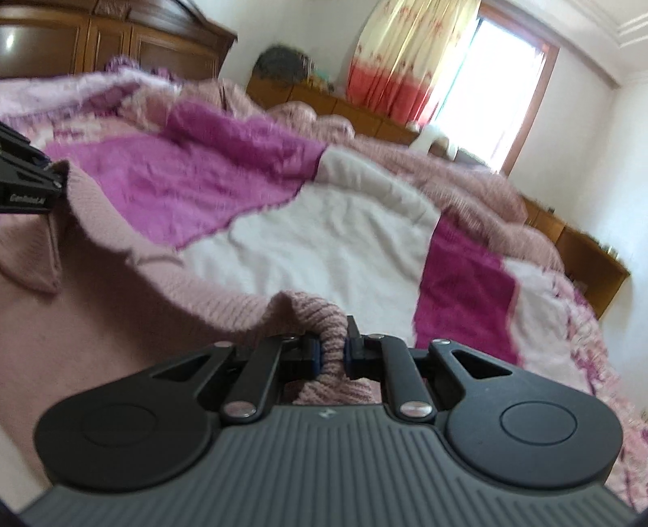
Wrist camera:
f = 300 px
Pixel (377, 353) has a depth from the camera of 0.093 m.
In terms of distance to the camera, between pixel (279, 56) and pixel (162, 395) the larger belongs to pixel (279, 56).
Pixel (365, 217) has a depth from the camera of 0.531 m.
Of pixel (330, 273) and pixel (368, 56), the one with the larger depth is pixel (368, 56).
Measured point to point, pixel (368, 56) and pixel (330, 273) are 2.444 m apart.
